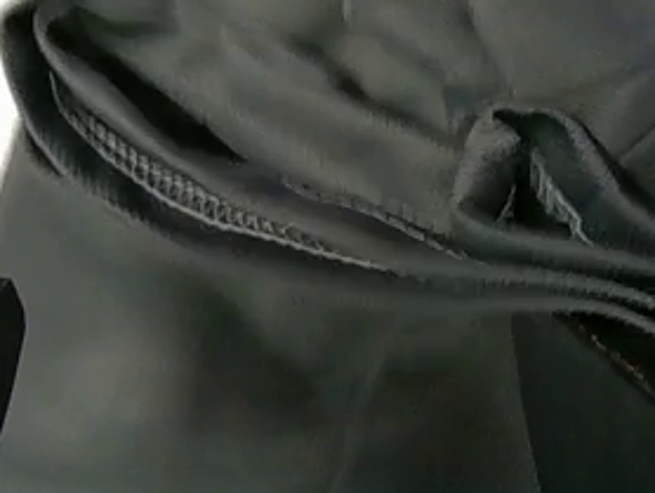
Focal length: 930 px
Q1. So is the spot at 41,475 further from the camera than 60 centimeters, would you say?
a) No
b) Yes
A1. a

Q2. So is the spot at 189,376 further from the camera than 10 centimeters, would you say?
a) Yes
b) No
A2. a

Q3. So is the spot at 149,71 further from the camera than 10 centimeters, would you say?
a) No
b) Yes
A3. b

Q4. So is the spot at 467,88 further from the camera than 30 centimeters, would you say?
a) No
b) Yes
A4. a

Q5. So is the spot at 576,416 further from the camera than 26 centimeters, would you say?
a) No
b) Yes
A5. a

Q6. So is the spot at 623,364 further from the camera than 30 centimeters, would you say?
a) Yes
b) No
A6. b

